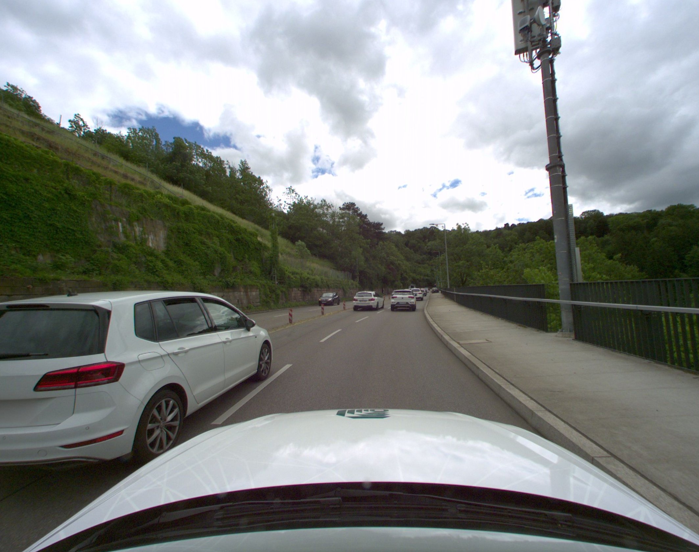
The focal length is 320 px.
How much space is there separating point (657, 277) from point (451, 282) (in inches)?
1747

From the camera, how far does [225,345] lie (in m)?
4.21

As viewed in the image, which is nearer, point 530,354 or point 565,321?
point 530,354

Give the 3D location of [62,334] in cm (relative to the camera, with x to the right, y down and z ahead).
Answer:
(-199, 40, 225)

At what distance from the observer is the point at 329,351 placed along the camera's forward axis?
8.15 metres

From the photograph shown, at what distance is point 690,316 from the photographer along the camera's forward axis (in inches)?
170

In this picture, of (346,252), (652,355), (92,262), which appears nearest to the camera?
(652,355)

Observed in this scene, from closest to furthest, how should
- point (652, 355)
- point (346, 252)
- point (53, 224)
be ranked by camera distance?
point (652, 355), point (53, 224), point (346, 252)

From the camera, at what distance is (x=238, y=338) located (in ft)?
15.3

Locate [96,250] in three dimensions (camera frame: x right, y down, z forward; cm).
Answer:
(-1138, -113, 1475)

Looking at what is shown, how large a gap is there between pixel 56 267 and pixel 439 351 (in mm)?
14941

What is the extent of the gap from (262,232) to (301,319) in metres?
43.5

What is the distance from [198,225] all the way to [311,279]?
15.7 m

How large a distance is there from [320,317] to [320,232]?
59221 millimetres

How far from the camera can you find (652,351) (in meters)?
4.99

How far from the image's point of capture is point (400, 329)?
40.6 ft

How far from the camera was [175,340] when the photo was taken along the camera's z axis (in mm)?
3276

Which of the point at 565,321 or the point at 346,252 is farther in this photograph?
the point at 346,252

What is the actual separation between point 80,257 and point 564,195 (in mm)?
18051

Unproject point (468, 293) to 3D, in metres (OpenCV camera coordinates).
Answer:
(7.17, 1.02, 19.07)

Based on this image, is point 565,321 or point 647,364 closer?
point 647,364

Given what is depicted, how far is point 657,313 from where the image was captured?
4856mm

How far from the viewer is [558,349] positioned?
244 inches
